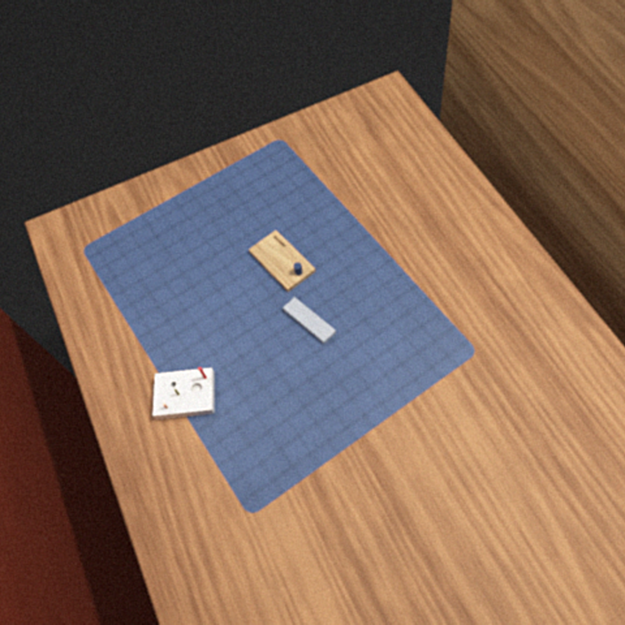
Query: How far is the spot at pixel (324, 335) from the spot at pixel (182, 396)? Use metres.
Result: Around 0.227 metres.
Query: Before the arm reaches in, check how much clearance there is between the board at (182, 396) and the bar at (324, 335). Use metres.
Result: Around 0.144 metres.
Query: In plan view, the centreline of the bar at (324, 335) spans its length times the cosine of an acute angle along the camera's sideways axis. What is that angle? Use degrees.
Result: Around 44°.
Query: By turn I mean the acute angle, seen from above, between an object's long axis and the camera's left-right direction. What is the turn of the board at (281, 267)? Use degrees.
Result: Around 51°.
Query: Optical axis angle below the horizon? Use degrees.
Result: Around 61°.
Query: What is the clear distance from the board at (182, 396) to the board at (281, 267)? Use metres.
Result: Around 0.173 metres.
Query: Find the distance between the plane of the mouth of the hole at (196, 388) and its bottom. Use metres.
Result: Around 0.009 metres.
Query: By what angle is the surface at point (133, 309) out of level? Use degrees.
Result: Around 0°.
